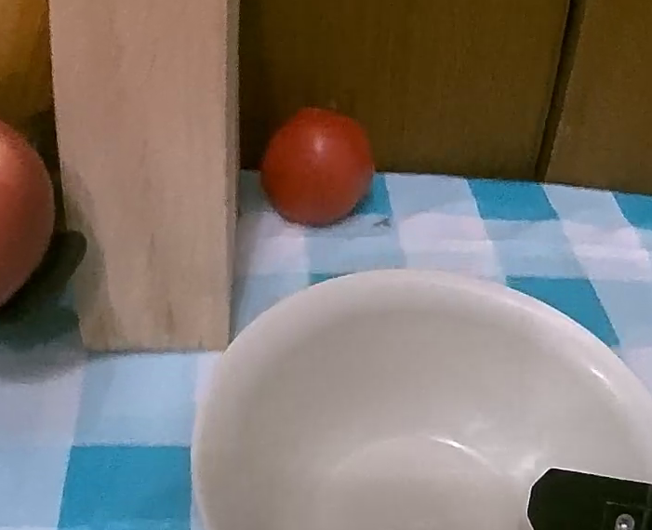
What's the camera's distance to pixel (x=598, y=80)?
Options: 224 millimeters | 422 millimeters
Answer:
422 millimeters
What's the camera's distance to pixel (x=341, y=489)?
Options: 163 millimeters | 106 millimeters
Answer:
163 millimeters
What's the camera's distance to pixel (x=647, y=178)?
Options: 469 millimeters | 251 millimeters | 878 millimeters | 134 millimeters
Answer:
469 millimeters
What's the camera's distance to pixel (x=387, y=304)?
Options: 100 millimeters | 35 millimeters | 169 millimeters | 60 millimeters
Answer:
169 millimeters
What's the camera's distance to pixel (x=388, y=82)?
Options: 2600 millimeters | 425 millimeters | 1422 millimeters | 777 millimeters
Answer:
425 millimeters
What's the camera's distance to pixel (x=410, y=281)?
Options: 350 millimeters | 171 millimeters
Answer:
171 millimeters
